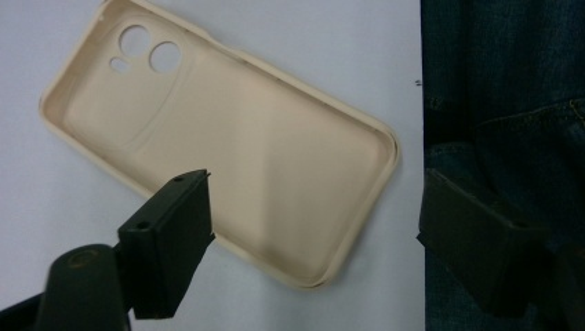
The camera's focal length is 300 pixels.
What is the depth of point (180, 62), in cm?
15.9
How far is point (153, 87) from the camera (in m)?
0.158
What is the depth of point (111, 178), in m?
0.154
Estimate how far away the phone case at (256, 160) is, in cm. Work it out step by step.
Physical size ~ 17.2 cm
Edges: (69, 58), (364, 219)
Apparent size = sqrt((364 - 69)**2 + (219 - 58)**2) = 336 px
Depth = focal length * physical size / apparent size = 300 * 17.2 / 336 = 15.4 cm
